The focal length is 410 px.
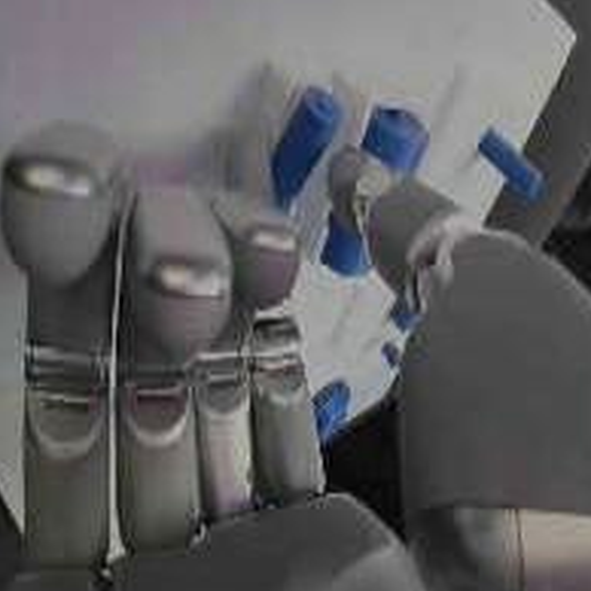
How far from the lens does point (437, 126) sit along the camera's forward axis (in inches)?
7.95

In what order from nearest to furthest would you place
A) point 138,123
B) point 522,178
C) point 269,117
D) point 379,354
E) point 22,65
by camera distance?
point 22,65, point 138,123, point 269,117, point 522,178, point 379,354

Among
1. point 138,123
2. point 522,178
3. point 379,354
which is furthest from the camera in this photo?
point 379,354

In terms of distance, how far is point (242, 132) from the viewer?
138mm

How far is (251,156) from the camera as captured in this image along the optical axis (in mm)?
143

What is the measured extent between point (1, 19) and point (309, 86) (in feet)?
0.33

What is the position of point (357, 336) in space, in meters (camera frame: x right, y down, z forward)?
(0.047, 0.025, 0.306)

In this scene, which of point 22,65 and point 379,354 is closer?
point 22,65

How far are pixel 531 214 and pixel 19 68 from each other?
1.685 ft

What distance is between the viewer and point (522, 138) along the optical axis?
0.943 feet

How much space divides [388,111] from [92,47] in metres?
0.11

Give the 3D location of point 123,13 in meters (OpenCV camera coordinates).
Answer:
(-0.046, -0.058, 0.092)

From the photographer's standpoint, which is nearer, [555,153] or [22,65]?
[22,65]

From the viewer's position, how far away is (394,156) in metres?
0.15

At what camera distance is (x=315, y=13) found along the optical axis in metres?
0.12

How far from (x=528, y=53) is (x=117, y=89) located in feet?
0.80

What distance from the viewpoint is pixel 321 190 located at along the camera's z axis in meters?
0.17

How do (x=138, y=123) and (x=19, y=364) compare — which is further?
(x=19, y=364)

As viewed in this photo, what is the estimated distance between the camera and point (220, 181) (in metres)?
0.14

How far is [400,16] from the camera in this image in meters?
0.14

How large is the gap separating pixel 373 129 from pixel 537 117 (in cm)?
22.3

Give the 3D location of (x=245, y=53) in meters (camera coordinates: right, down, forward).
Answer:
(-0.016, -0.061, 0.120)

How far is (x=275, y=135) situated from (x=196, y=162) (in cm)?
2.9
